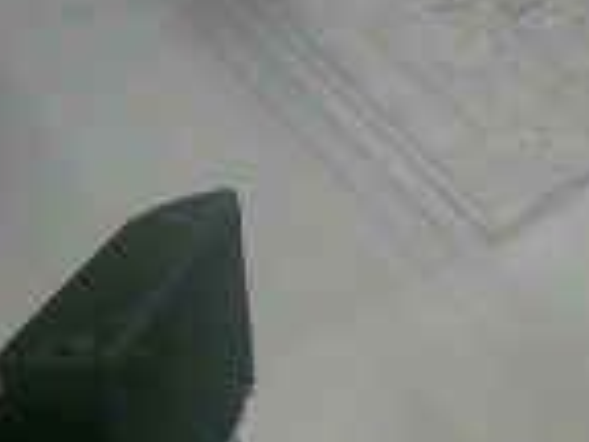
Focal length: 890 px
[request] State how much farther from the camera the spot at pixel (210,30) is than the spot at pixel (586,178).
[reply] 6.0 centimeters
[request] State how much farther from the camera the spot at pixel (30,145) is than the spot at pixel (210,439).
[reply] 17.5 centimeters
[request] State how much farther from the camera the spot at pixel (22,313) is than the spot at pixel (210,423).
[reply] 14.2 centimeters
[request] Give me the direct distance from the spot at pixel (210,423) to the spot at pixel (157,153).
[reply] 17.0 centimeters
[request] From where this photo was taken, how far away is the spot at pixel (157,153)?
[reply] 25.2 centimeters
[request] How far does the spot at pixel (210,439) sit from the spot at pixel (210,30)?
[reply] 20.4 centimeters
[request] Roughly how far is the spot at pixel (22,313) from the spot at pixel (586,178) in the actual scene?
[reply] 14.2 centimeters
